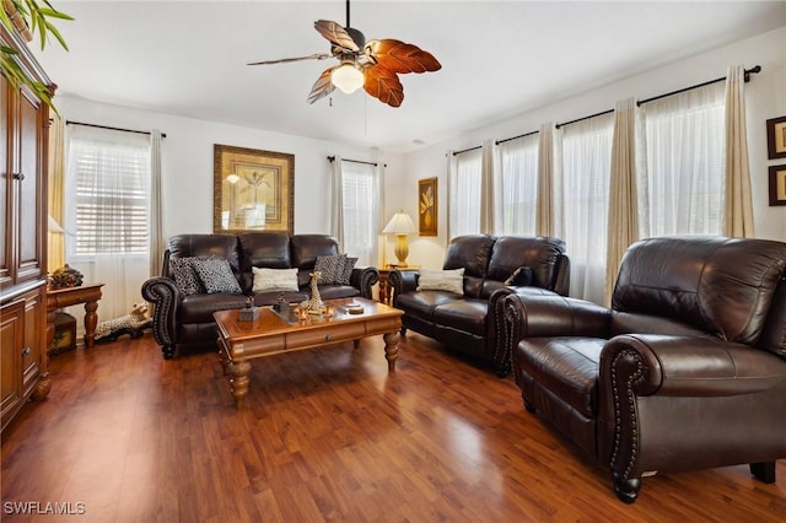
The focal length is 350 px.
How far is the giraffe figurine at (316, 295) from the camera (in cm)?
270.6
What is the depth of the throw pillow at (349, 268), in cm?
417.6
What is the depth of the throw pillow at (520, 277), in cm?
323.2
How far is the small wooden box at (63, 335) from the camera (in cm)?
320.9
